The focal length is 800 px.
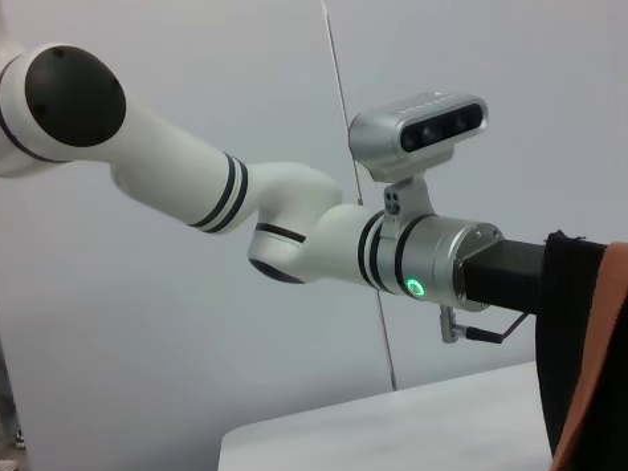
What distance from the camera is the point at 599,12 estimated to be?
0.879m

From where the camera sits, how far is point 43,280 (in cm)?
86.9

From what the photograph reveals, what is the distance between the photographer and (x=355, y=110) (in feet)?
2.862

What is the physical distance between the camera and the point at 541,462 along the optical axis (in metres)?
0.640

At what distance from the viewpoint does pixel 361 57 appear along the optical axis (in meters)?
0.867

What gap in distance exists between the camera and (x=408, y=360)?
0.902m

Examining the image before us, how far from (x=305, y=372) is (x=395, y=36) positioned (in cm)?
38.2

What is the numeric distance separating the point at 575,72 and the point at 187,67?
1.396 feet

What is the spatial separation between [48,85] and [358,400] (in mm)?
550

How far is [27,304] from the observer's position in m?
0.870

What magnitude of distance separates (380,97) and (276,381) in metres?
0.334

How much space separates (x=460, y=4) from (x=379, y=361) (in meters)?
0.404

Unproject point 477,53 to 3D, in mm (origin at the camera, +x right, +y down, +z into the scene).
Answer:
(180, -200, 875)

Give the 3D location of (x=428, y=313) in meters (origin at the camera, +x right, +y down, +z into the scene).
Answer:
(0.129, 0.088, 0.899)

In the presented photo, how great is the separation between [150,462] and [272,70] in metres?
0.445

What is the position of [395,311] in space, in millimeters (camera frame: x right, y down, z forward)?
(91, 85, 896)

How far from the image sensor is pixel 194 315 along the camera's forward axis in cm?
88.2

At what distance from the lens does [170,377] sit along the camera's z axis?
887 millimetres
